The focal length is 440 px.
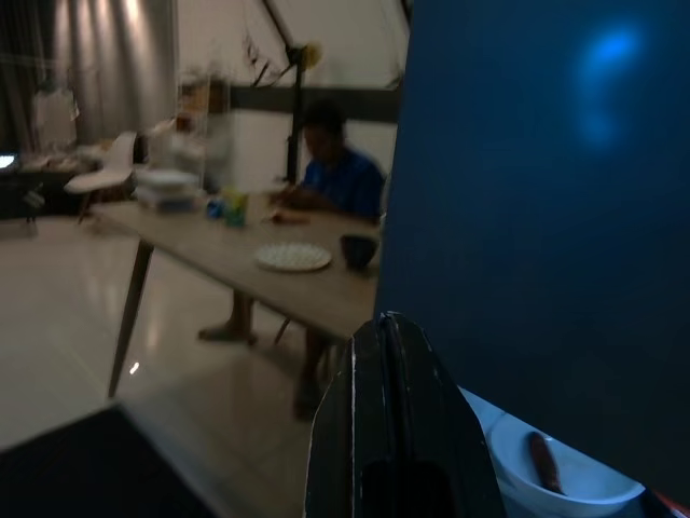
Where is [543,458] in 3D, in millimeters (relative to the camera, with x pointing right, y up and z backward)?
(212, -223, -460)

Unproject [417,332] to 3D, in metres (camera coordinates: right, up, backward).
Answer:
(0.015, -0.017, -0.092)

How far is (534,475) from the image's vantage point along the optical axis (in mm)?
447

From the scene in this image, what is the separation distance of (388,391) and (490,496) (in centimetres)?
2.3

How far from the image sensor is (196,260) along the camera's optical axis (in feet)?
3.363

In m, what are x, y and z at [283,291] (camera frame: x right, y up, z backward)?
(-0.129, -0.083, -0.881)

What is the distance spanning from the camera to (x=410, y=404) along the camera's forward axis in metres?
0.073

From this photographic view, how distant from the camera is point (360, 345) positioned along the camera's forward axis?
0.297ft

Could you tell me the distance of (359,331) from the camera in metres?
0.096

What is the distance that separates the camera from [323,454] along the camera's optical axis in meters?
0.072

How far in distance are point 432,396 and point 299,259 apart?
3.295 ft

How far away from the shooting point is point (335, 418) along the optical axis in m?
0.077

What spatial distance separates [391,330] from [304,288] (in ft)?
2.704

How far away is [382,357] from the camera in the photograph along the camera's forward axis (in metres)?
0.086

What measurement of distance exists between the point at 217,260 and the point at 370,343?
1000mm

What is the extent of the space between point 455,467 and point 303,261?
996 mm

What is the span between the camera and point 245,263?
1032mm
